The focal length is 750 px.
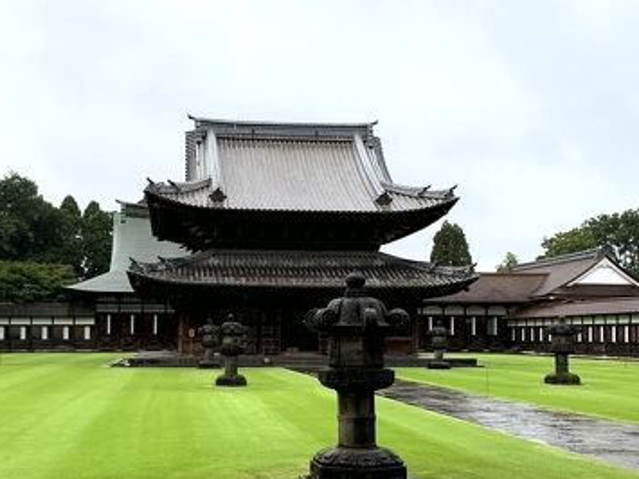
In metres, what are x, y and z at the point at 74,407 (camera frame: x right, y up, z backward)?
(-5.50, -3.77, -16.23)

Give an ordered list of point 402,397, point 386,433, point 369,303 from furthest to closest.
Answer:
point 402,397
point 386,433
point 369,303

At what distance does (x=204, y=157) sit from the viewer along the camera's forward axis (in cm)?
4612

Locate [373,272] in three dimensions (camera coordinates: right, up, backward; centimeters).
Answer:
(280, -180, -3959)

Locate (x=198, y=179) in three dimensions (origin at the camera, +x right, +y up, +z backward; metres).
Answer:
(-7.20, 3.53, -44.74)

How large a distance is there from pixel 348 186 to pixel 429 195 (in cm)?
505

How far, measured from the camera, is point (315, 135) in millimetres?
48750

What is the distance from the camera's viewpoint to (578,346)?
5623cm

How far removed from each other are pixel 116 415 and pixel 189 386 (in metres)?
7.80

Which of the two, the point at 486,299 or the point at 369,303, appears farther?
the point at 486,299

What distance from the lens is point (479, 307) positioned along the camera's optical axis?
213 feet

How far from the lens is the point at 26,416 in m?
14.5

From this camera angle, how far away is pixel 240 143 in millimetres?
47582

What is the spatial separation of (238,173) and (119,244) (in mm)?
24682

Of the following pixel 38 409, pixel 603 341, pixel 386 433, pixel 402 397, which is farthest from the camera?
pixel 603 341

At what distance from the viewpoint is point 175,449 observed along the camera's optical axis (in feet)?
35.7

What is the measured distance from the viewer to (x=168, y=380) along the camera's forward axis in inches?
995

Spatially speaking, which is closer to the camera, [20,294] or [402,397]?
[402,397]

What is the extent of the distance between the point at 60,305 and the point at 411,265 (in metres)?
34.0

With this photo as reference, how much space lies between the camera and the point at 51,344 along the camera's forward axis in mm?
59808

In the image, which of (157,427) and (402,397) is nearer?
(157,427)

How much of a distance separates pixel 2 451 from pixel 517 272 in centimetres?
6888

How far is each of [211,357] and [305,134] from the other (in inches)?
770
